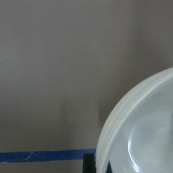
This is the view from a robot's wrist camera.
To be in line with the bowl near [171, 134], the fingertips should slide 7.3cm right.
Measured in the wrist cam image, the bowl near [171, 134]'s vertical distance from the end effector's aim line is 1.0cm up.
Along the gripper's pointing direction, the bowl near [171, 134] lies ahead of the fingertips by 4.3cm.
